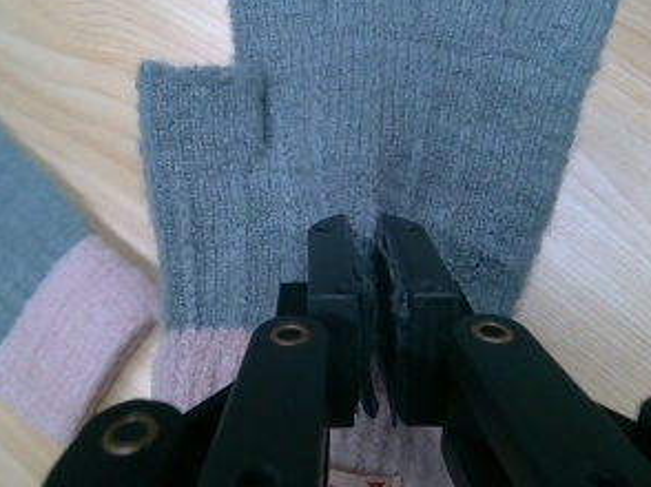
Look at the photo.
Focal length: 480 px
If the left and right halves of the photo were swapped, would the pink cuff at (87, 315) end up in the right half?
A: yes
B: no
A
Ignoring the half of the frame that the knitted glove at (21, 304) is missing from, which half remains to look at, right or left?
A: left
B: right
A
